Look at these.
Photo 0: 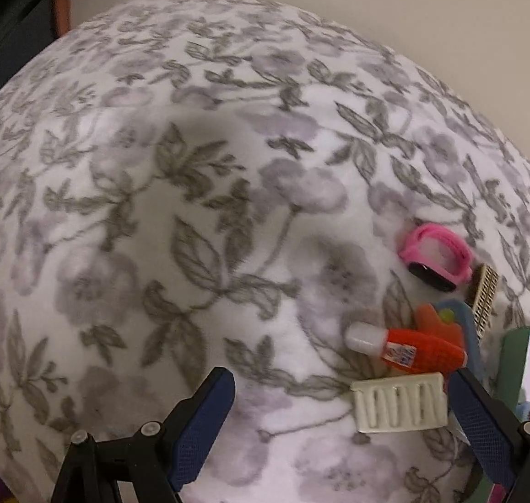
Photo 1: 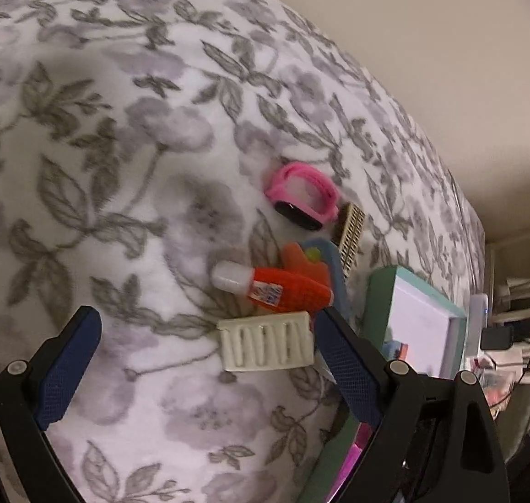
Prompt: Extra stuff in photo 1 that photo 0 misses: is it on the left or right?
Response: right

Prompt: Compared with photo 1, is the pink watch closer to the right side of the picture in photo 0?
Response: yes

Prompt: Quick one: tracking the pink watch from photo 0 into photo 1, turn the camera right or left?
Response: left

